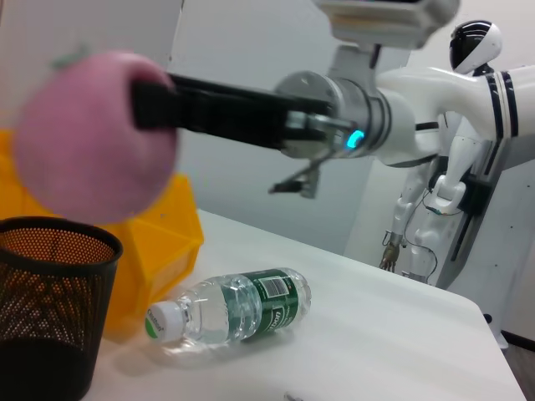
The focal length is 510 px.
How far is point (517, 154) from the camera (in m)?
1.871
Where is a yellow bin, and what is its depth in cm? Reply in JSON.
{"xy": [162, 240], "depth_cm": 53.2}
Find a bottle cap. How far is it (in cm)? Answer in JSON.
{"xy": [164, 317], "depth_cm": 40.2}
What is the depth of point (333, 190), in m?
0.912
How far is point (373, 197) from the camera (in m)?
2.600
